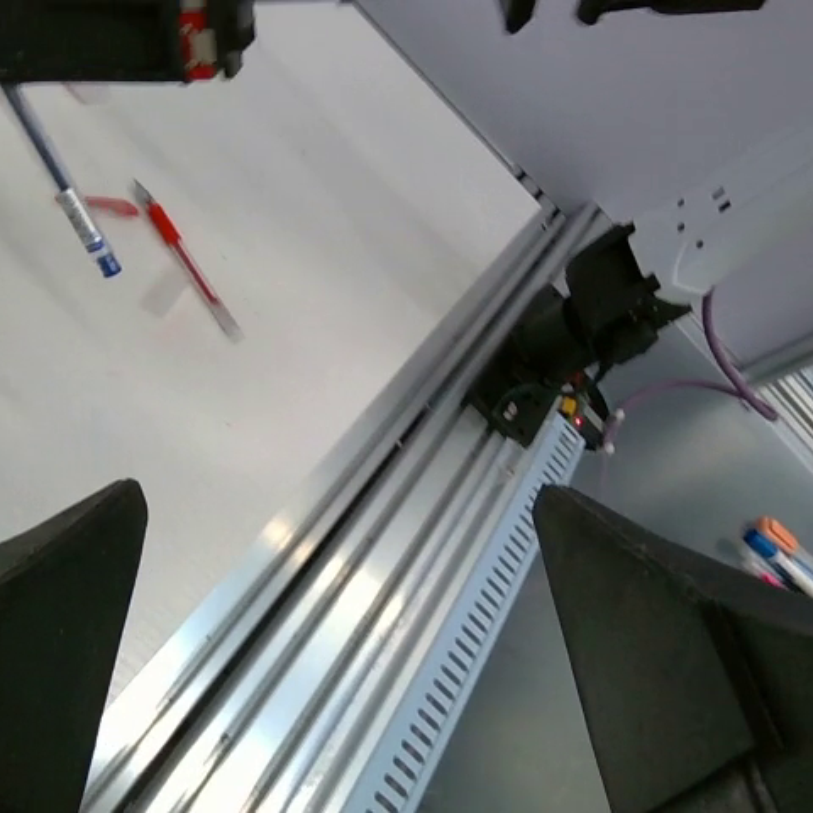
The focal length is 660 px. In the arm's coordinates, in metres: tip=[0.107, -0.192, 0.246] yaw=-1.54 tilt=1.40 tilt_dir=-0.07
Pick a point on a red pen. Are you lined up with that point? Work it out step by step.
Red pen: pixel (154, 210)
Where the gripper would land if lowered vertically: (110, 650)
Gap right in the picture ≈ -0.024 m, ignoring height (the point only appears right of the landing spot because of the viewpoint)
Gap up in the picture ≈ 0.286 m
Picture right, in the arm's axes = (cos(yaw), sin(yaw)) = (cos(-1.54), sin(-1.54)) = (0.031, -1.000)
Picture up, in the arm's axes = (-sin(yaw), cos(yaw)) = (1.000, 0.031)
Move = gap right * picture right + gap up * picture up = -0.024 * (0.031, -1.000) + 0.286 * (1.000, 0.031) = (0.285, 0.033) m
Goal = tip + move = (0.107, -0.192) + (0.285, 0.033) = (0.392, -0.159) m
Distance to move = sqrt(0.285^2 + 0.033^2) = 0.287 m
Lined up (within 0.02 m)? 0.287 >= 0.02, so no
